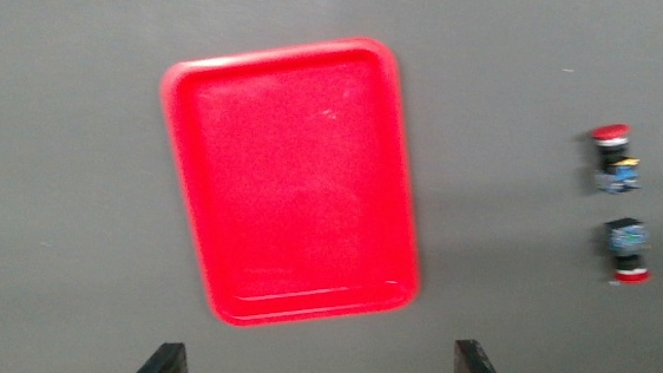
### The red tray: how wide?
That'd be about 10.7 inches.

### depth of the red tray
The depth is 22.0 inches.

